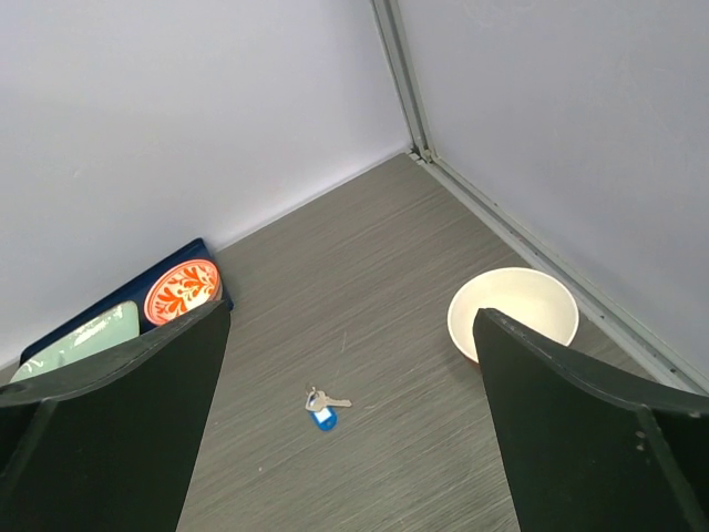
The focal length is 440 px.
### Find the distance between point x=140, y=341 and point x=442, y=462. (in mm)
350

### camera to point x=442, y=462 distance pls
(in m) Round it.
0.39

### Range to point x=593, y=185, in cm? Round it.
40

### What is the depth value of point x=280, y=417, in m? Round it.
0.48

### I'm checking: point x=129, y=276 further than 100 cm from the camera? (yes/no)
no

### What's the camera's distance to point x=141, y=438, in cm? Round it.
9

